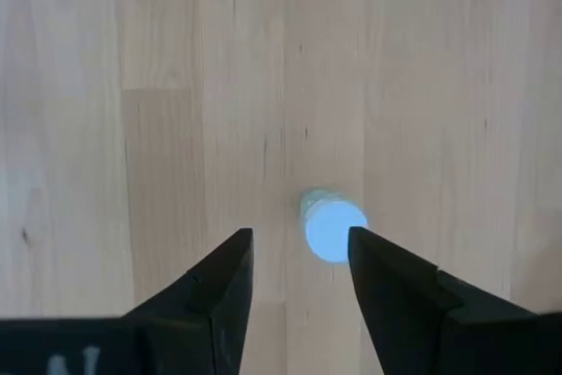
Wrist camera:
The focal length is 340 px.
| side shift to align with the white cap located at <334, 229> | right: 0.6 inches |
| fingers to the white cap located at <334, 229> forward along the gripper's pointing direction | 1.3 inches |
